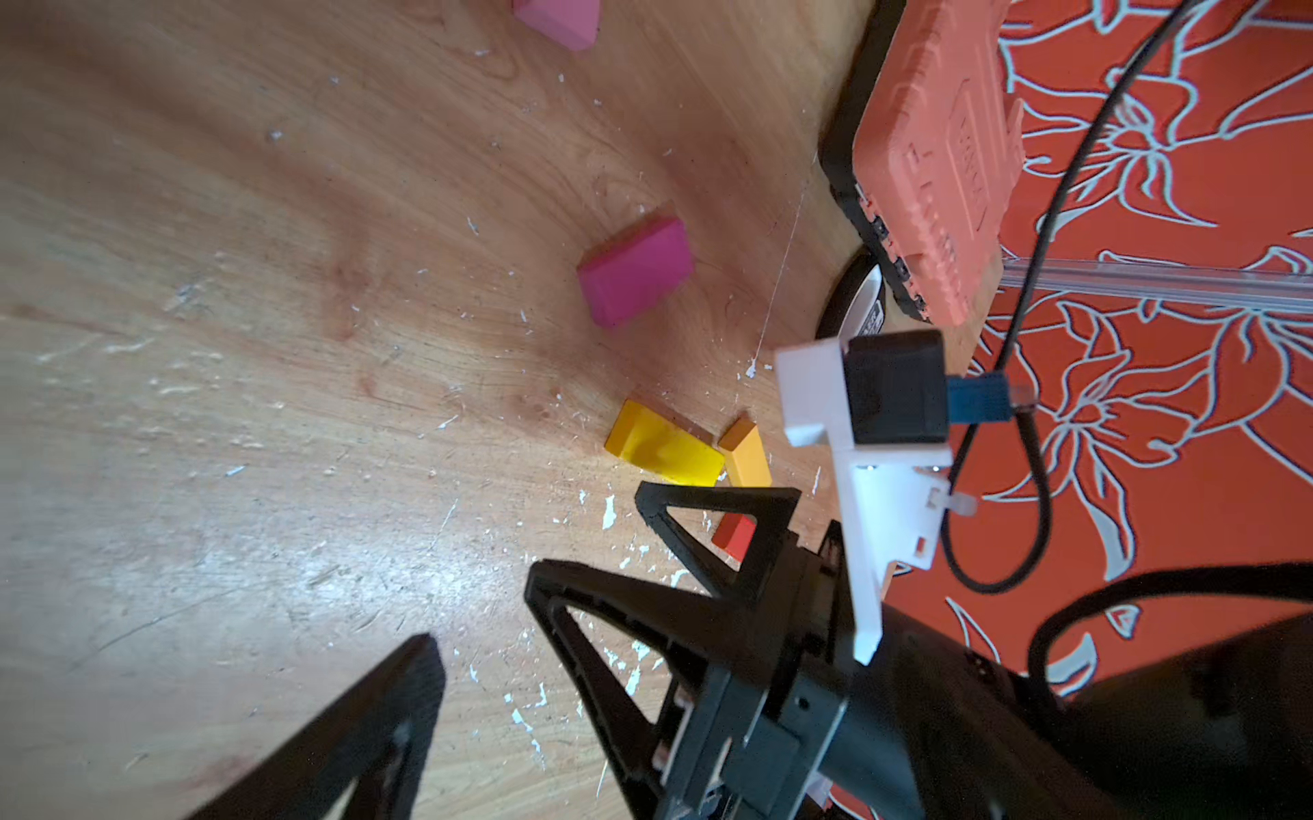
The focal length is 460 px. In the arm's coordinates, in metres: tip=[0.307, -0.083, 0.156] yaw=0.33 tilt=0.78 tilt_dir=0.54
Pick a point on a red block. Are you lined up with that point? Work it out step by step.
Red block: at (736, 527)
Where the gripper would land if lowered straight down: (431, 448)
Offset right in the image: about 0.192 m
Offset up in the image: about -0.116 m
Image right, in the arm's axes = (cos(yaw), sin(yaw)) = (cos(0.33), sin(0.33)) = (0.946, 0.324)
Image up, in the arm's axes = (-sin(yaw), cos(yaw)) = (-0.324, 0.946)
Move = offset right * image right + offset up * image up = 0.192 * (0.946, 0.324) + (-0.116) * (-0.324, 0.946) = (0.219, -0.048) m
Target = tip + move = (0.307, -0.083) + (0.219, -0.048) = (0.526, -0.131) m
Length of the move = sqrt(0.219^2 + (-0.048)^2) = 0.224 m
Lined up (within 0.02 m)? 0.224 >= 0.02, so no
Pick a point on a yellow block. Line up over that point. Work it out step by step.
Yellow block: at (645, 439)
Where the gripper would land if lowered straight down: (431, 448)
Offset right in the image: about 0.107 m
Offset up in the image: about -0.025 m
Image right, in the arm's axes = (cos(yaw), sin(yaw)) = (cos(0.33), sin(0.33)) = (0.946, 0.324)
Image up, in the arm's axes = (-sin(yaw), cos(yaw)) = (-0.324, 0.946)
Move = offset right * image right + offset up * image up = 0.107 * (0.946, 0.324) + (-0.025) * (-0.324, 0.946) = (0.109, 0.011) m
Target = tip + move = (0.307, -0.083) + (0.109, 0.011) = (0.416, -0.072) m
Length of the move = sqrt(0.109^2 + 0.011^2) = 0.110 m
Already lined up (within 0.02 m)? 0.110 >= 0.02, so no
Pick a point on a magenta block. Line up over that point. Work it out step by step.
Magenta block: at (626, 280)
Where the gripper would land if lowered straight down: (431, 448)
Offset right in the image: about 0.093 m
Offset up in the image: about 0.058 m
Image right, in the arm's axes = (cos(yaw), sin(yaw)) = (cos(0.33), sin(0.33)) = (0.946, 0.324)
Image up, in the arm's axes = (-sin(yaw), cos(yaw)) = (-0.324, 0.946)
Move = offset right * image right + offset up * image up = 0.093 * (0.946, 0.324) + 0.058 * (-0.324, 0.946) = (0.069, 0.085) m
Target = tip + move = (0.307, -0.083) + (0.069, 0.085) = (0.376, 0.002) m
Length of the move = sqrt(0.069^2 + 0.085^2) = 0.109 m
Already lined up (within 0.02 m)? 0.109 >= 0.02, so no
